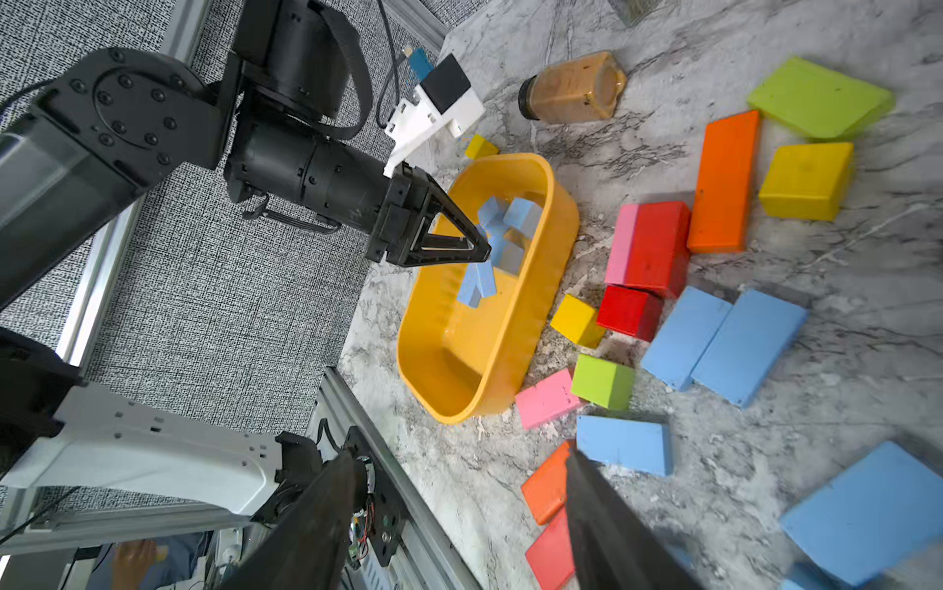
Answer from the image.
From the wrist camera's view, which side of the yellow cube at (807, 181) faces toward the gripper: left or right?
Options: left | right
left
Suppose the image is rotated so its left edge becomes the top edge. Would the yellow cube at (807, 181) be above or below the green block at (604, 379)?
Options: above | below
below
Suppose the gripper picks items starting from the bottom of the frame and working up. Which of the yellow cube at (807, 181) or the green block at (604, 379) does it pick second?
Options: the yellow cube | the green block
the yellow cube
